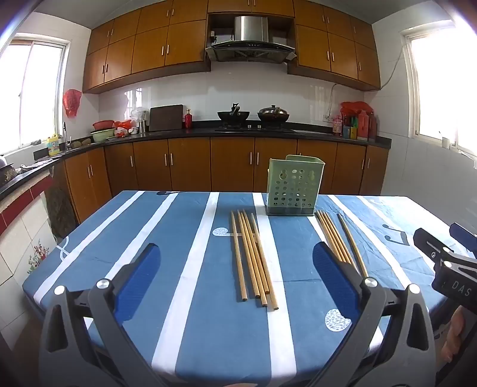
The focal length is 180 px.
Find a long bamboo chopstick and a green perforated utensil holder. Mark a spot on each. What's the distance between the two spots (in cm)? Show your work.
Long bamboo chopstick: pixel (242, 229), depth ≈ 39.0 cm
Green perforated utensil holder: pixel (294, 178), depth ≈ 41.8 cm
Difference across the image ≈ 16.7 cm
Depth difference = 41.8 - 39.0 = 2.8 cm
Distance = √(difference across the image² + depth difference²) = √(16.7² + 2.8²) = 16.9 cm
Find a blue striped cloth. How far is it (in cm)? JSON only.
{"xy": [191, 325], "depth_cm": 18.1}
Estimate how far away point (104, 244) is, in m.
0.304
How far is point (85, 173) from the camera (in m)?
1.247
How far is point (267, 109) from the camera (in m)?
1.631
